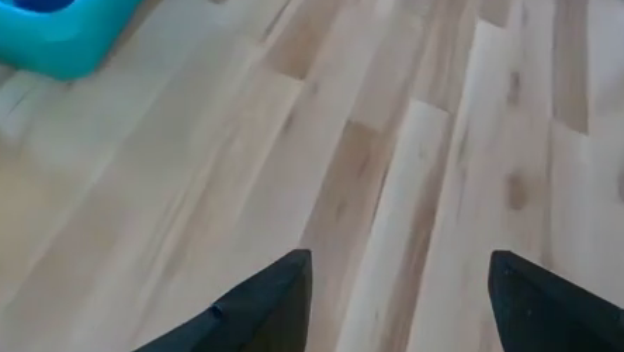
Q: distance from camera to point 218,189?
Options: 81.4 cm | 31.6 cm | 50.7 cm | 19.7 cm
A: 31.6 cm
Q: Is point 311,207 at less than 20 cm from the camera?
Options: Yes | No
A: No
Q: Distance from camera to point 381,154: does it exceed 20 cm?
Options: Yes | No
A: Yes
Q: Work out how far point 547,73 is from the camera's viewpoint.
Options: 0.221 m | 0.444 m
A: 0.444 m
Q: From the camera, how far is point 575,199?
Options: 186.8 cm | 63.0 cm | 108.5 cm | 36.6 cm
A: 36.6 cm
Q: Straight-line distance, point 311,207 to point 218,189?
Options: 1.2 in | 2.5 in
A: 2.5 in
